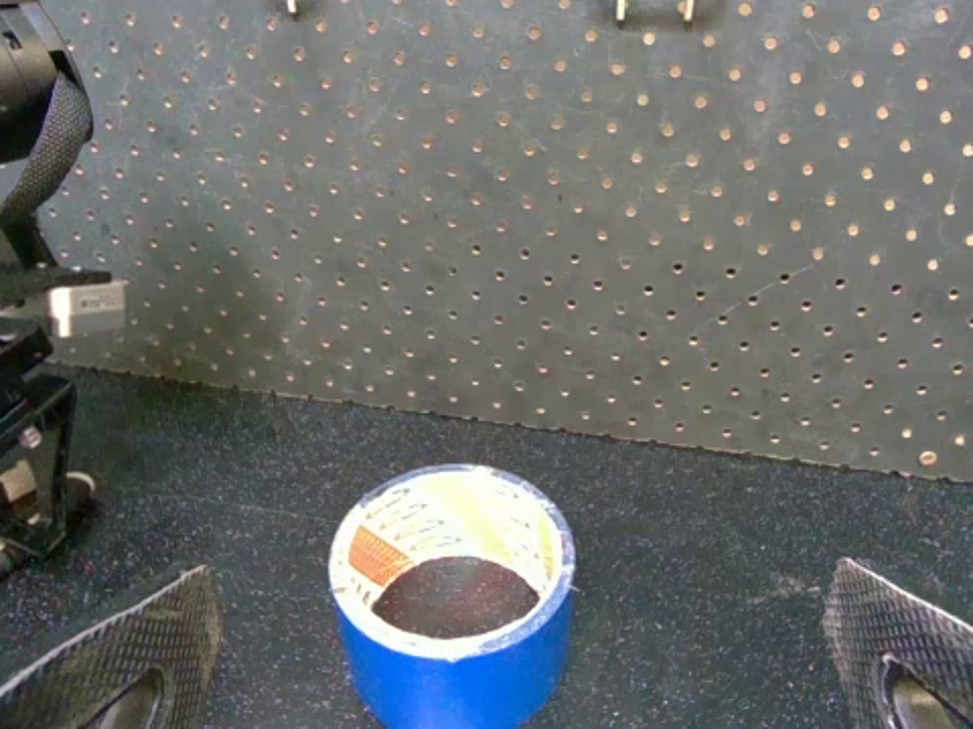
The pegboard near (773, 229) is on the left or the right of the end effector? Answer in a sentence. Relative to the end effector, the pegboard near (773, 229) falls on the right.
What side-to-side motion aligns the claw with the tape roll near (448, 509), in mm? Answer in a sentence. To line the gripper up with the tape roll near (448, 509), it needs to move 40 mm to the left.
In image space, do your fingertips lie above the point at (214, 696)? Yes.
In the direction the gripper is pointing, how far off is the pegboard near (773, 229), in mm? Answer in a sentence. Ignoring sideways offset, the pegboard near (773, 229) is ahead of the fingertips along the gripper's axis by 233 mm.
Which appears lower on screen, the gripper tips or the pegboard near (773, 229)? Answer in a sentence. The gripper tips are lower in the picture.
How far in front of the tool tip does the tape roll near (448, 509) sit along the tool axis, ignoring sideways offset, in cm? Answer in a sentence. To be level with the tape roll near (448, 509), the gripper must still advance 12.4 cm.
